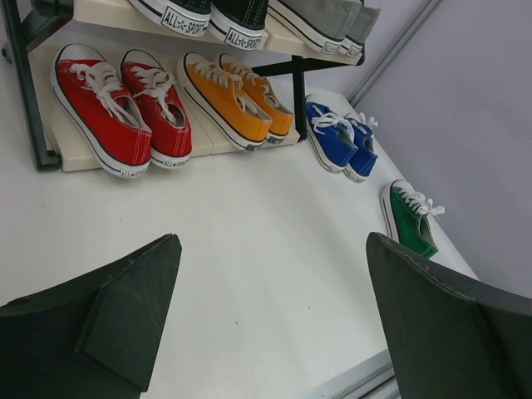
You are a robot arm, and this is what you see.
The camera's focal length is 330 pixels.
(1) If the grey shoe at (320, 22) should be pushed away from the green shoe at (407, 208), do the fingers go on its right or left side in the camera image? Format: JSON
Solution: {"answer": "right"}
(2) Suppose the black shoe at (237, 20) gets towed away from the green shoe at (407, 208). Which side of the black shoe at (237, 20) is at the back, right or left? Format: JSON
Solution: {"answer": "right"}
(3) Using column numbers that increase to the right, is the column of the grey shoe at (320, 22) the bigger number compared with the black shoe at (237, 20)? Format: JSON
Solution: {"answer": "yes"}
(4) Using a depth slice that isolates whichever of the grey shoe at (320, 22) and the outer blue shoe at (331, 133) is nearer, would the slice contain the outer blue shoe at (331, 133)? Format: JSON
Solution: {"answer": "no"}
(5) Does the grey shoe at (320, 22) fail to be farther from the lens than the outer blue shoe at (331, 133)? Format: JSON
Solution: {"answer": "yes"}
(6) Looking from the bottom of the picture upward, is the grey shoe at (320, 22) seen later than the outer blue shoe at (331, 133)? Format: JSON
Solution: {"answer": "yes"}
